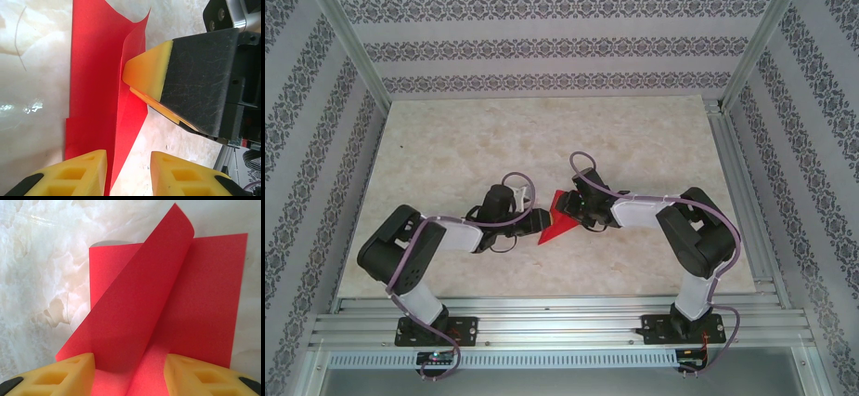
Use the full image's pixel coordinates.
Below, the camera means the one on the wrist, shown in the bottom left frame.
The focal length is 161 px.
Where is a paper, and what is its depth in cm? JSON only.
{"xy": [203, 301], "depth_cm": 7.5}
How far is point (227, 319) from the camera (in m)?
0.071
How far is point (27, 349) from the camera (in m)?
0.211
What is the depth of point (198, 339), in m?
0.078
